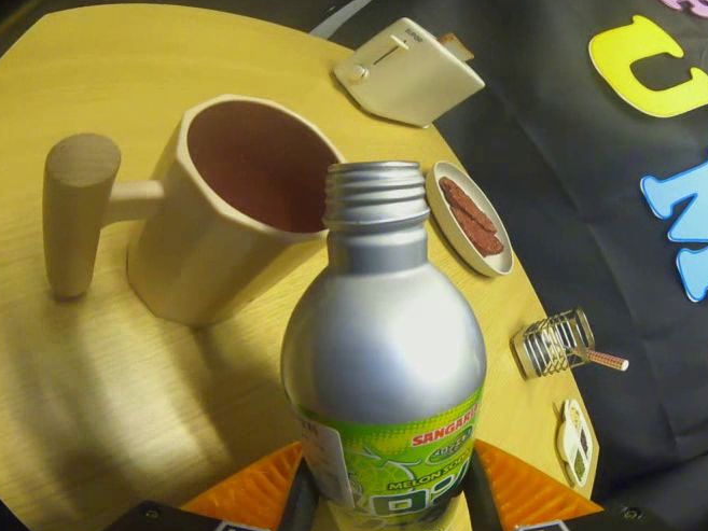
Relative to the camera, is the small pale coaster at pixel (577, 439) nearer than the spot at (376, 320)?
no
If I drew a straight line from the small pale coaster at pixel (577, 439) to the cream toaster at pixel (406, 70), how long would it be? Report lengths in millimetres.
688 millimetres
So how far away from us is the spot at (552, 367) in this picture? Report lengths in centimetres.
38.7 centimetres
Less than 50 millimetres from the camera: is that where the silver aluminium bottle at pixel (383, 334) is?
no
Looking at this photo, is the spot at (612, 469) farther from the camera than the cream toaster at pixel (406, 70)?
yes
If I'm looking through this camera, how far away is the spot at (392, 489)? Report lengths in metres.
0.089 metres
